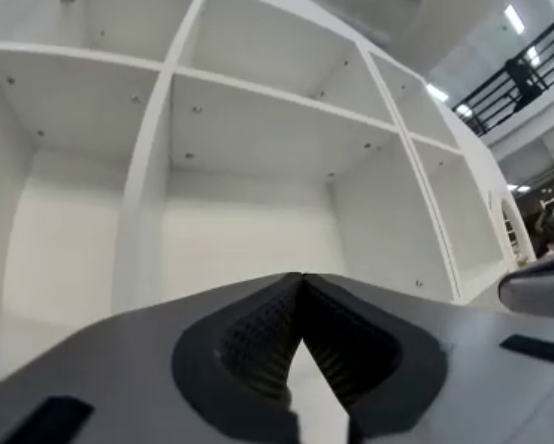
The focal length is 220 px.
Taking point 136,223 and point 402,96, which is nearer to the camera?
point 136,223

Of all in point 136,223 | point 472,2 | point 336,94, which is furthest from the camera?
point 472,2

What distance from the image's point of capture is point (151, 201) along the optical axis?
0.763ft

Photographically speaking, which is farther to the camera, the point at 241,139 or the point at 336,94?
the point at 336,94

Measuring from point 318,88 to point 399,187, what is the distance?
1.403ft

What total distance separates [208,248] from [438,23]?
5623 millimetres

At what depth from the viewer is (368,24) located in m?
3.293

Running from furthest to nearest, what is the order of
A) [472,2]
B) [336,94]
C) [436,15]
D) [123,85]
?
1. [436,15]
2. [472,2]
3. [336,94]
4. [123,85]

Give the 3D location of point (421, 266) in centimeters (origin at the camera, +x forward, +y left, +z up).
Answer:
(33.4, -23.2, -8.3)

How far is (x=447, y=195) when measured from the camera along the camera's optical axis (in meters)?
0.521

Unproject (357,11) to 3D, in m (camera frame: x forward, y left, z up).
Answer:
(3.026, -1.571, 4.101)

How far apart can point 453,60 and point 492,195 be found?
4.616m

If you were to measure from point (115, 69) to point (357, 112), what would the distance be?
0.471m

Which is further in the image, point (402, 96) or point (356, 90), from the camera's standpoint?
point (402, 96)

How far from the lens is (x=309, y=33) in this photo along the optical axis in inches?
16.49

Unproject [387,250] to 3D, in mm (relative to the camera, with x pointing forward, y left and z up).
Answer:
(402, -204, -60)

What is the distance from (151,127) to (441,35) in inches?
219.07

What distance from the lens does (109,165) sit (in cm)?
37.6

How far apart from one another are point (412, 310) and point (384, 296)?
13mm

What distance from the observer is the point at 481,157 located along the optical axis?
1226 millimetres

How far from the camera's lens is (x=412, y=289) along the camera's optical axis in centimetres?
35.1

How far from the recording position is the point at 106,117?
27.0cm

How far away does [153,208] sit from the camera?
10.00 inches
